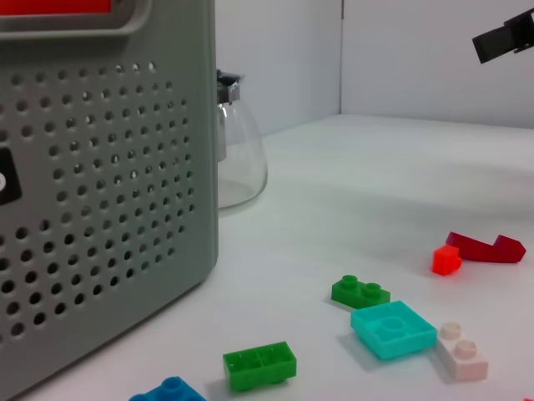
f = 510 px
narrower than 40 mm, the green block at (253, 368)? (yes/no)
yes

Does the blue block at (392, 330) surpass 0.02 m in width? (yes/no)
yes

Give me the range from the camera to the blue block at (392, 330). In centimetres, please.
25.7

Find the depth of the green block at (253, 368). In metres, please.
0.231

